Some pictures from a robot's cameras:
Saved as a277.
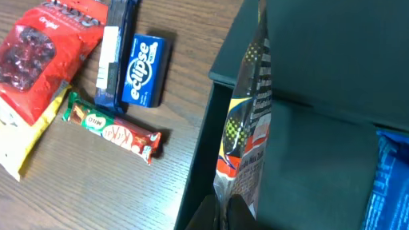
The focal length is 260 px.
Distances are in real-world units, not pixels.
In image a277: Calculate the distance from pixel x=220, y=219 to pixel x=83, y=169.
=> 0.313 m
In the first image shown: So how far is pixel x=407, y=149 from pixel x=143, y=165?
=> 0.264 m
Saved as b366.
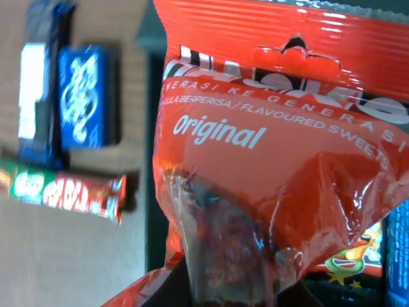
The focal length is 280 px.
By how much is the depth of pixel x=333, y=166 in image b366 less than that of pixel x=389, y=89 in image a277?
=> 0.087 m
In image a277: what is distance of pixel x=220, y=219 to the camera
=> 0.082 m
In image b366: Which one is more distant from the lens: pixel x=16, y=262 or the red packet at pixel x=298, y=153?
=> Pixel x=16, y=262
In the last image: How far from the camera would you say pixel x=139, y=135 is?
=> 0.239 m
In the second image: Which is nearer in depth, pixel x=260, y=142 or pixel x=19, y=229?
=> Pixel x=260, y=142
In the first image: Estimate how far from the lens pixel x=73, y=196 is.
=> 0.354 m
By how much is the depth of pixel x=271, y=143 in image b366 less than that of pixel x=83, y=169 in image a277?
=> 0.265 m
